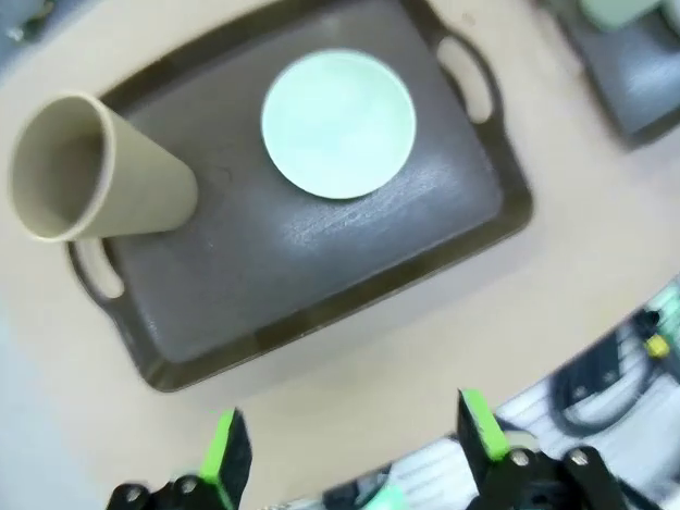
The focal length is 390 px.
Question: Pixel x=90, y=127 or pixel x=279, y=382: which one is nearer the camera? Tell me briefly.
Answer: The nearer one is pixel x=90, y=127.

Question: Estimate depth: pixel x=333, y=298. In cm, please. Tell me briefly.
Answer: Close to 34.0 cm.

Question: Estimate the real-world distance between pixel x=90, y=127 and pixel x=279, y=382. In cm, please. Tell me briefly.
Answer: My estimate is 26.6 cm.

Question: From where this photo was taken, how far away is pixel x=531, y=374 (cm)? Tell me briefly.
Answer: That's 35.4 cm.

